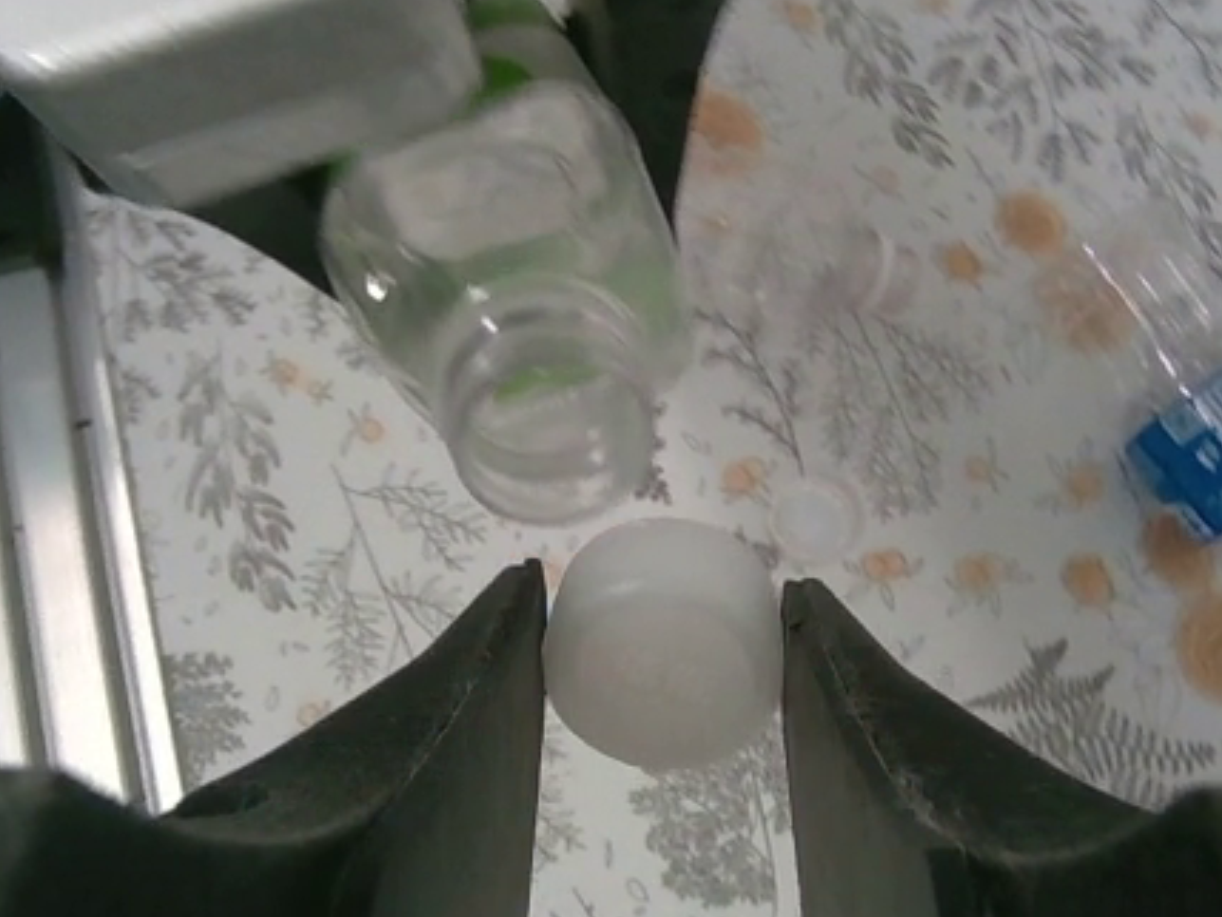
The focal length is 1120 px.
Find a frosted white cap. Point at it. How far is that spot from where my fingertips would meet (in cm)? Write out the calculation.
Where the fingertips would meet: pixel (667, 601), depth ≈ 14.9 cm
Frosted white cap: pixel (665, 630), depth ≈ 13.8 cm
Forward = object depth − fingertip depth = 13.8 − 14.9 = -1.1 cm
Right of the fingertips ≈ 0.0 cm
Down from the fingertips ≈ 0.2 cm
Straight-line distance = √(forward² + right² + down²) = √((-1.1)² + 0.0² + 0.2²) = 1.1 cm
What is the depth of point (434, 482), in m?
0.421
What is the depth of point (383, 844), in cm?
6.5
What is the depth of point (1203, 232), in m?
0.478
